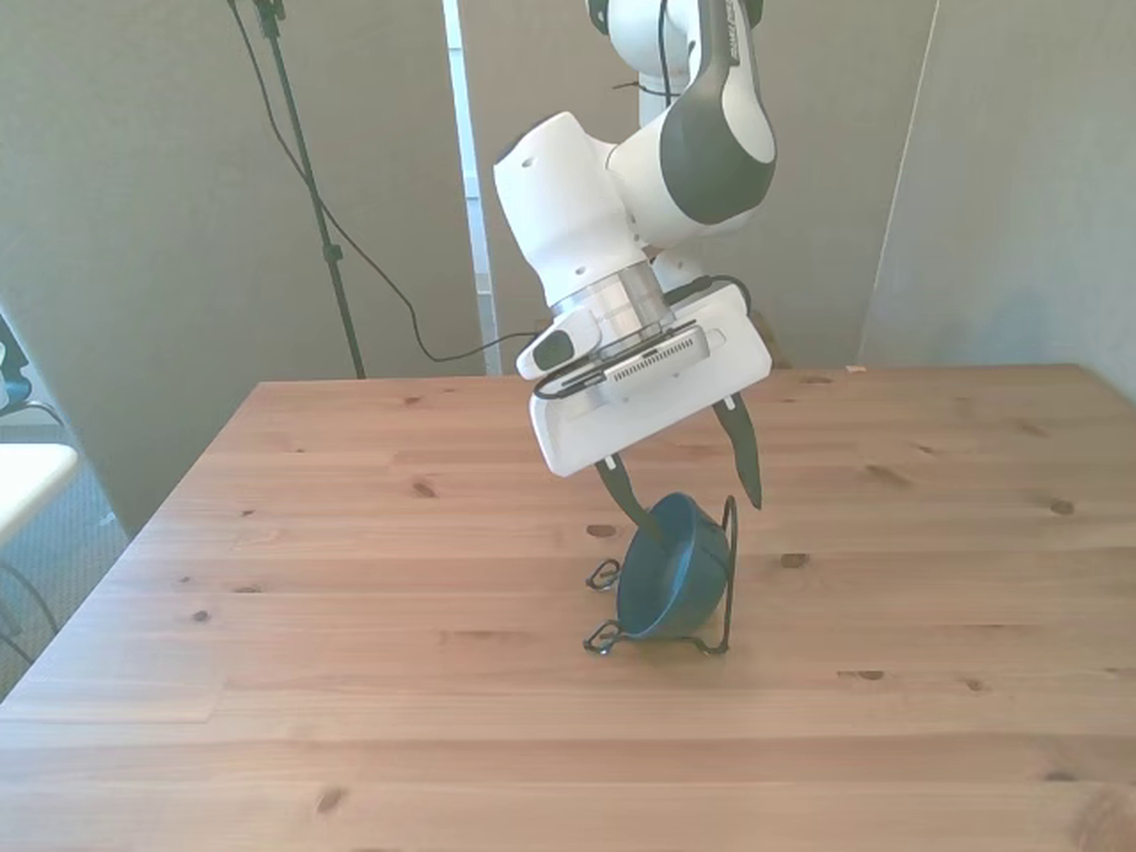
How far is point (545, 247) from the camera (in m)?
0.522
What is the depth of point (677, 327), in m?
0.549
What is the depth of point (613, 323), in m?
0.520
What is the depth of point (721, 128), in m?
0.494
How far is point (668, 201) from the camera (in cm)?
53.4
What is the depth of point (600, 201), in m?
0.517
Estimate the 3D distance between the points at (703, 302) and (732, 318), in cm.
2.6
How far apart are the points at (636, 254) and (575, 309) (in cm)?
6.3
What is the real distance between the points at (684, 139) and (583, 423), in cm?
22.1
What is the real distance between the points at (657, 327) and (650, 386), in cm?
4.7
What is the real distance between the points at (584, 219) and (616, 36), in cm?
27.9
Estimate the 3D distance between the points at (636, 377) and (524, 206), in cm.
15.5
